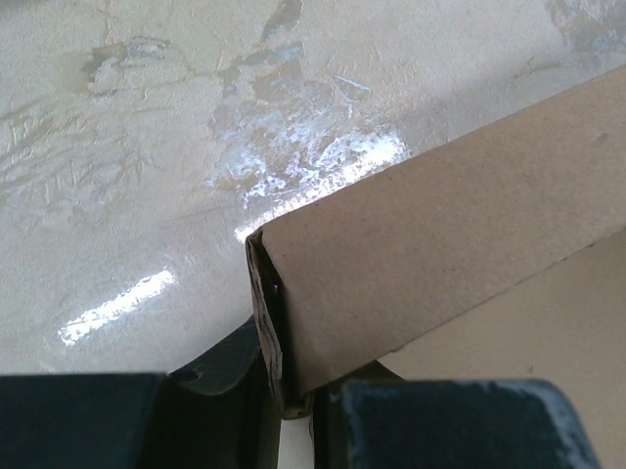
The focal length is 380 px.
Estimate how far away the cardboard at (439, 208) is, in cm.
9.5
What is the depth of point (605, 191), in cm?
9.9
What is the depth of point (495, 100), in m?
0.218
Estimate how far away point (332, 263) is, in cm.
8.8
